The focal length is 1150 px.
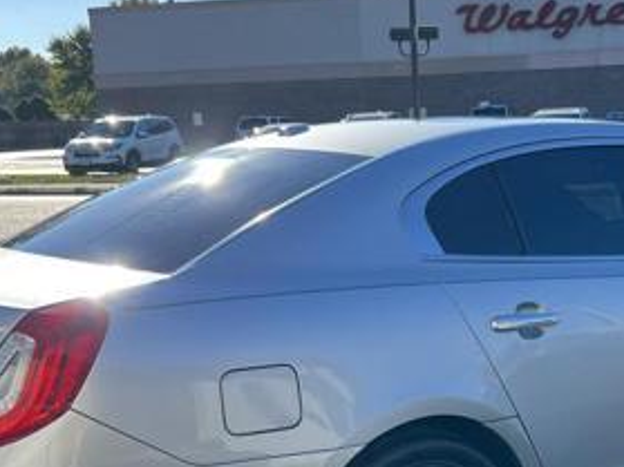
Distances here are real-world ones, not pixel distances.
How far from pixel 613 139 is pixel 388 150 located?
0.96 m

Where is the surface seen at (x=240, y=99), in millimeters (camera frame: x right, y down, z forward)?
(-2962, -5670, 50552)

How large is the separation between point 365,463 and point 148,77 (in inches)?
1954

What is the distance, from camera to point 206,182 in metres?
3.95

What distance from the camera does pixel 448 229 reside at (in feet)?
11.8

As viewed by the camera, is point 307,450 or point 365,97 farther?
point 365,97

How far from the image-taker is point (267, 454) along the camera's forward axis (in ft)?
10.0

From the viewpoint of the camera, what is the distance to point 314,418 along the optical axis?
10.2ft

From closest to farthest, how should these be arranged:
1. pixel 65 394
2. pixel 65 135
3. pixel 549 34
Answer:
pixel 65 394, pixel 549 34, pixel 65 135

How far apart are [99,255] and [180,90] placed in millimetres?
48466

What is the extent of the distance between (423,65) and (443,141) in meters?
44.0

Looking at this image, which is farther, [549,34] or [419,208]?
[549,34]

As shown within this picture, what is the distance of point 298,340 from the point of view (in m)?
3.14

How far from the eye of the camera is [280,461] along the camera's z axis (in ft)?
10.1

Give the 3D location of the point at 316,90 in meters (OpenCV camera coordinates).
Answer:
(0.25, -5.97, 49.33)

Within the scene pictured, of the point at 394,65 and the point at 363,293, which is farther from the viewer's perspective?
the point at 394,65

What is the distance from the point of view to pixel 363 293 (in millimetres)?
3290

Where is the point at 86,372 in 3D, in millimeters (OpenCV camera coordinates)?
(-564, 352, 2970)

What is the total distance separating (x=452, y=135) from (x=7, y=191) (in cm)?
2828

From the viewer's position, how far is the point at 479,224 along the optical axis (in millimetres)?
3685

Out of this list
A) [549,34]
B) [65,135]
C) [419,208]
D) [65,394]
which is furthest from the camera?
[65,135]

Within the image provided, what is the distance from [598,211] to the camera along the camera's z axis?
3955mm

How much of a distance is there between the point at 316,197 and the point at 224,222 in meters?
0.28
